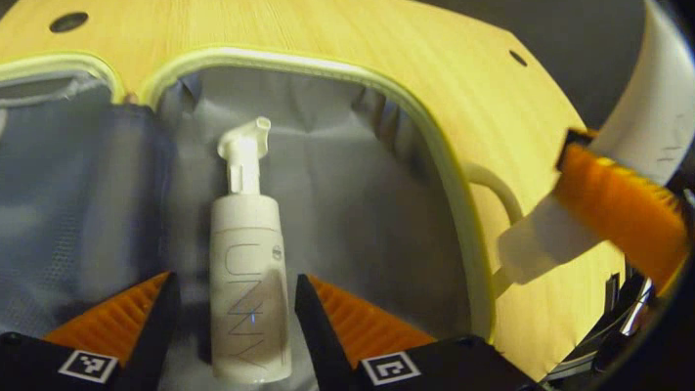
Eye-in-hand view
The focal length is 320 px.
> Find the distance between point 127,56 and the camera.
about 247 mm
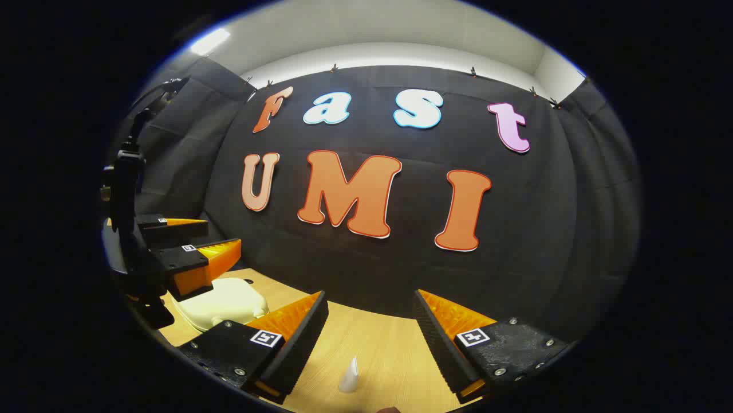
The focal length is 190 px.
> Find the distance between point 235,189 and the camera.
about 792 mm
